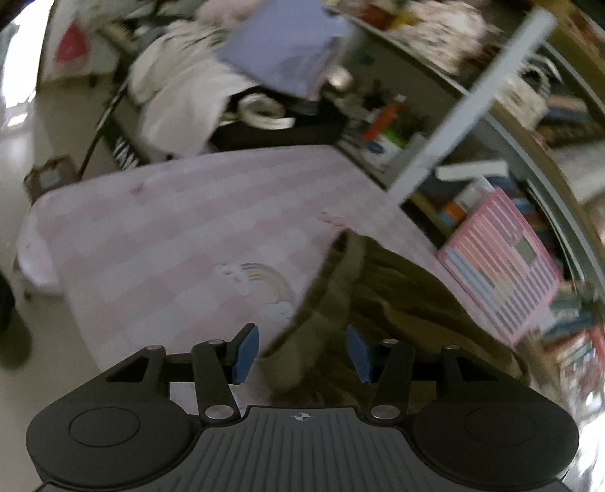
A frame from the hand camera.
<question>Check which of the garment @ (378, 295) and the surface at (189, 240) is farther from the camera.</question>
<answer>The farther one is the garment @ (378, 295).</answer>
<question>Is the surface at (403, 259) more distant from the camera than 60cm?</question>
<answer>No</answer>
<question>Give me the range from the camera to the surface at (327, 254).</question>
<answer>I'd say 34.9cm.</answer>
